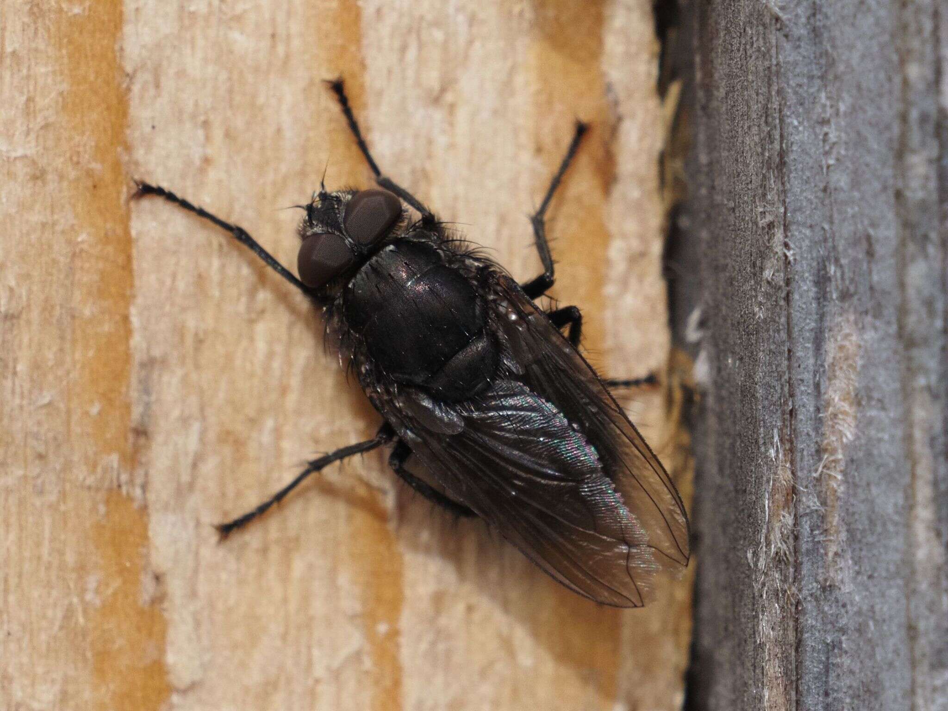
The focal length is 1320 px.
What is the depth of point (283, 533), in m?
0.022
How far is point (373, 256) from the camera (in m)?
0.023
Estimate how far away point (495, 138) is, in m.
0.023
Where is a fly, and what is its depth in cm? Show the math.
Pixel: (479, 387)
Endpoints: (141, 182), (653, 576)
Span in pixels = sqrt((653 - 141)^2 + (576 - 182)^2) = 646 px
Real span ≈ 1.1 cm
Depth = focal length * real span / span in pixels = 1320 * 1.1 / 646 = 2.2 cm
